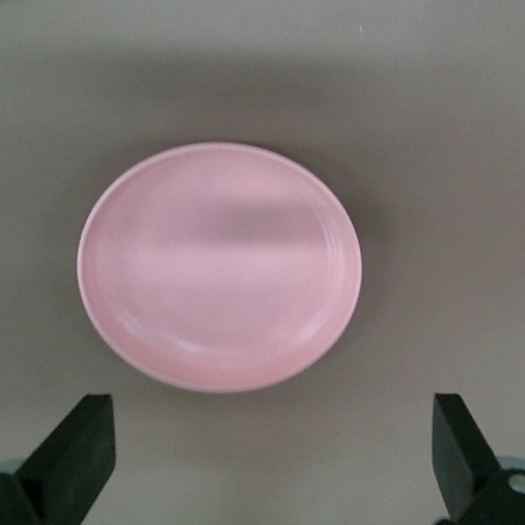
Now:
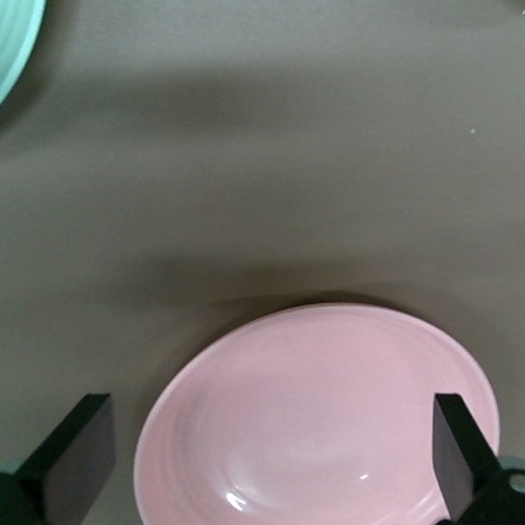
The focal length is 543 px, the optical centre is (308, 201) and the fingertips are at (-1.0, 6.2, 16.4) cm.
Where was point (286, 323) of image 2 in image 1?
[208, 153]
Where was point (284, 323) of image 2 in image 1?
[205, 153]
